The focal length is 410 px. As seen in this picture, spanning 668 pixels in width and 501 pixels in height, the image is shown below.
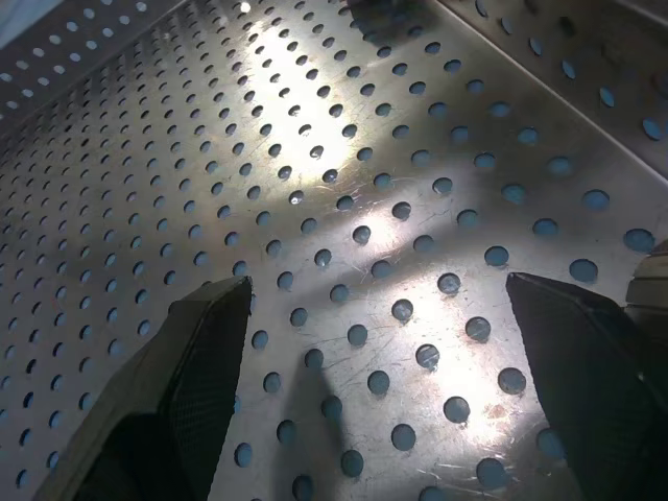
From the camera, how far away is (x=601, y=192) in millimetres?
136

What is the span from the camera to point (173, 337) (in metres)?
0.070

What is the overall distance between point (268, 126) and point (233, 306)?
0.146 meters

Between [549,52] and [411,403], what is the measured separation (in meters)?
0.139

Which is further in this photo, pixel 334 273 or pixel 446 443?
pixel 334 273

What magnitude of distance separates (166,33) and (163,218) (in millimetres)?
187

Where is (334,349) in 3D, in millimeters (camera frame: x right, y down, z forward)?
(0, 34, 143)

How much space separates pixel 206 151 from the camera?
0.726 ft

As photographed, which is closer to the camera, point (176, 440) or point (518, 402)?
point (176, 440)

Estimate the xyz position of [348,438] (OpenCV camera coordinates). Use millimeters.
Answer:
(4, 58, 127)

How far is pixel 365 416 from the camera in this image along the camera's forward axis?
0.421 feet

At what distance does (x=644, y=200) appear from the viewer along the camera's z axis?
13.0 centimetres

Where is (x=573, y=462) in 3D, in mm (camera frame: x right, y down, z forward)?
(43, 38, 73)

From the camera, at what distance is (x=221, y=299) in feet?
0.273

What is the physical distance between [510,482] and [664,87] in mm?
126

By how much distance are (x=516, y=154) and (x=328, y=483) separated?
13.1 cm

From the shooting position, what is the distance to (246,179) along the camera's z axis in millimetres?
199

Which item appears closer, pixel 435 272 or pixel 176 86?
pixel 435 272

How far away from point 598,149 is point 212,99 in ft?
0.655

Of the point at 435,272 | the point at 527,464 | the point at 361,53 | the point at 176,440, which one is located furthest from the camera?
the point at 361,53

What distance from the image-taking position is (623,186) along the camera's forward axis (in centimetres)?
13.4

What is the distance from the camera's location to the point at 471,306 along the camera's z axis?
0.133 meters

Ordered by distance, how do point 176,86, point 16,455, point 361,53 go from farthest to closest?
point 176,86 > point 361,53 > point 16,455
